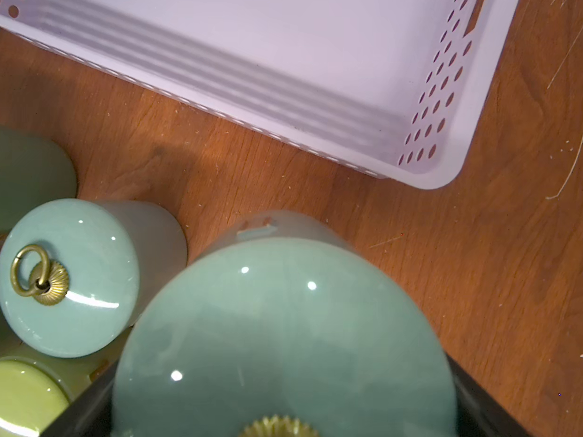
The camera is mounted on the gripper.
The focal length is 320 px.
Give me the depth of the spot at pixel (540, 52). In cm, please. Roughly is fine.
I'd say 24 cm.

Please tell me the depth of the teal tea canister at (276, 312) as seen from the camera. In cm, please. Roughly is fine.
Maybe 7 cm.

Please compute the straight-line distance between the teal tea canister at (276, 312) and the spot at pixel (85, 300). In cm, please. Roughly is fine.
~14 cm

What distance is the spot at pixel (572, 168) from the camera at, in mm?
Somewhere near 243 mm.

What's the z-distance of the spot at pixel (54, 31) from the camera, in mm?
The camera is 240 mm from the spot at pixel (54, 31).

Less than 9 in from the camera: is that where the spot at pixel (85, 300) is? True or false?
True.

